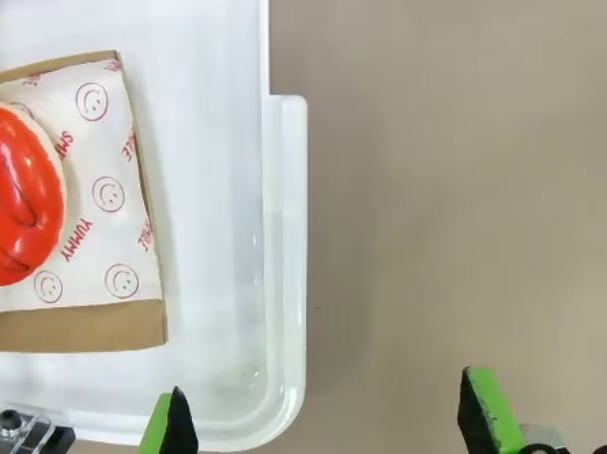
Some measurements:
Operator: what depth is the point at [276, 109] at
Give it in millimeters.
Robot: It's roughly 196mm from the lens.
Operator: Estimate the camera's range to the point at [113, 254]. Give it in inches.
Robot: That's 9.2in.
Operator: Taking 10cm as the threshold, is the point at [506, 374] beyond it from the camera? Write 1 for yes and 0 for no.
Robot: 1
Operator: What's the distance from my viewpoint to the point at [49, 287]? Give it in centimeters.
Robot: Around 23.6cm.
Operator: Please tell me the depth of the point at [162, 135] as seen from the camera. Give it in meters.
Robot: That's 0.218m.
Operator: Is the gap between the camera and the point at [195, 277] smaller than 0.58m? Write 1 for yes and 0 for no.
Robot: 1
